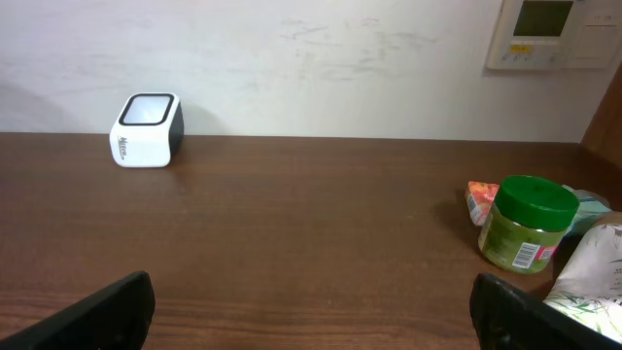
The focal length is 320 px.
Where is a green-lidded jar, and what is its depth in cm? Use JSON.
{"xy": [535, 208], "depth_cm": 28.4}
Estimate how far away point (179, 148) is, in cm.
58.3
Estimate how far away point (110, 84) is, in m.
0.585
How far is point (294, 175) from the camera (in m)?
0.506
